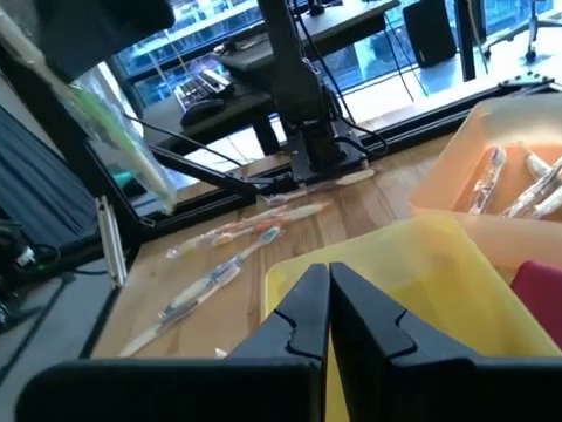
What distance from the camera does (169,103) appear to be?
1298 mm

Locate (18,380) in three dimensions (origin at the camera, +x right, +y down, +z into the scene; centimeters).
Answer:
(-130.8, 84.2, 192.0)

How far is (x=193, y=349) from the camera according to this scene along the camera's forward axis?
1.375 feet

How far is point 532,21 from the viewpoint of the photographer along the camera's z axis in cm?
295.2

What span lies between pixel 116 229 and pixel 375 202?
41.7cm

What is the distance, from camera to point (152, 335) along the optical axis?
1.515 feet

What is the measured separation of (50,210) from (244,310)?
2796mm

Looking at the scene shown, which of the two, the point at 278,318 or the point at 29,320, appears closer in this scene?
the point at 278,318

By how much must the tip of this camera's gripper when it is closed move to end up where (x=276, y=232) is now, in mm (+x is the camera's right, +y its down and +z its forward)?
(-20, 12, 432)

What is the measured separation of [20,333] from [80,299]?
1.220 ft

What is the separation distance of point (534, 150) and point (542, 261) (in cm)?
21.6

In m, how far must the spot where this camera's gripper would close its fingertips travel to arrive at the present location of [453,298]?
0.284

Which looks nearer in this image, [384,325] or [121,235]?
[384,325]

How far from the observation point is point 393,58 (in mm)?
3321

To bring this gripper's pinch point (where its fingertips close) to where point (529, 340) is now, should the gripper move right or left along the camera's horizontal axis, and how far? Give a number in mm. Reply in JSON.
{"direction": "right", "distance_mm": 152}

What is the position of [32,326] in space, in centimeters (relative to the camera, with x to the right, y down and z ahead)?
(-150.0, 69.6, 232.6)

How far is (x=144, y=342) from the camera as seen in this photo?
1.500 ft

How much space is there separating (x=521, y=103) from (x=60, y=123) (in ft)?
2.135

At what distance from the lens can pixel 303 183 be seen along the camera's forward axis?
0.611 m

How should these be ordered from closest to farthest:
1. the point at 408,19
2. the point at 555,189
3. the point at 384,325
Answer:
the point at 384,325 → the point at 555,189 → the point at 408,19

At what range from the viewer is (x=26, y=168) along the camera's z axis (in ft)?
8.840

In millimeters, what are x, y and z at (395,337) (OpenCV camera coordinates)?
(19, 21, 63)

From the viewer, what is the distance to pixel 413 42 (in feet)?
10.246

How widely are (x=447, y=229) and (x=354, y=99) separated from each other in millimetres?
3158

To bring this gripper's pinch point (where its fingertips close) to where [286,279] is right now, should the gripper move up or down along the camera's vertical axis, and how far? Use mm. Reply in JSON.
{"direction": "down", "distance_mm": 52}

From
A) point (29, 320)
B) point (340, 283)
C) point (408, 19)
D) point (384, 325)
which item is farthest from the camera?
point (408, 19)

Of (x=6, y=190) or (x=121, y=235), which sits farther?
(x=6, y=190)
